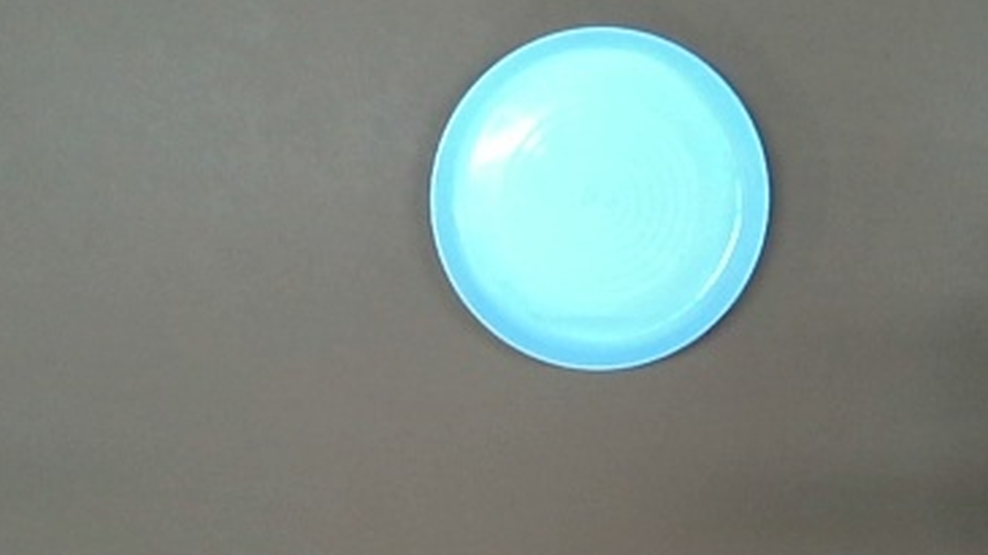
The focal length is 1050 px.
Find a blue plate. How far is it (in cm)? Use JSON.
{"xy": [596, 174], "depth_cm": 58.3}
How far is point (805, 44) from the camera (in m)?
0.569
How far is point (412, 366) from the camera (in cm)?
61.8
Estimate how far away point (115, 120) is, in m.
0.606
